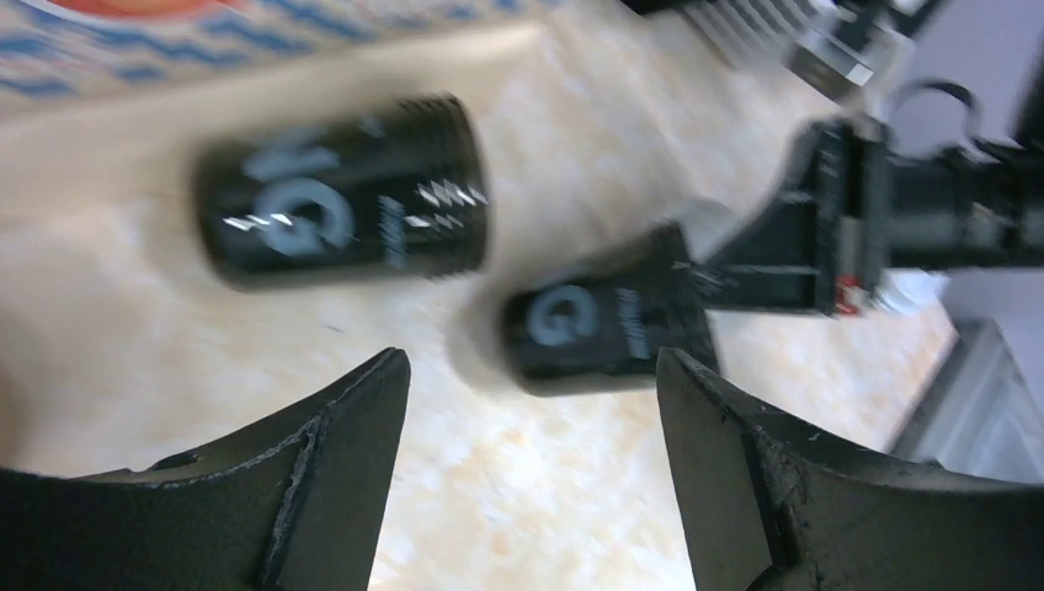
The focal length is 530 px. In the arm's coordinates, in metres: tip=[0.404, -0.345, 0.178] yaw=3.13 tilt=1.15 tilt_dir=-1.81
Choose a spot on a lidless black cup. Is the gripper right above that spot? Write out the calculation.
Lidless black cup: pixel (350, 200)
Where the gripper would land: (399, 389)
Gap right in the image ≈ -0.044 m
Gap up in the image ≈ 0.067 m
Image right, in the arm's axes = (cos(yaw), sin(yaw)) = (cos(3.13), sin(3.13)) = (-1.000, 0.012)
Image up, in the arm's axes = (-sin(yaw), cos(yaw)) = (-0.012, -1.000)
Move = gap right × image right + gap up × image up = -0.044 × (-1.000, 0.012) + 0.067 × (-0.012, -1.000) = (0.043, -0.068) m
Goal = tip + move = (0.404, -0.345) + (0.043, -0.068) = (0.447, -0.413) m
Distance to move = √(0.043² + (-0.068)²) = 0.080 m
Lined up (within 0.02 m)? 0.080 ≥ 0.02, so no
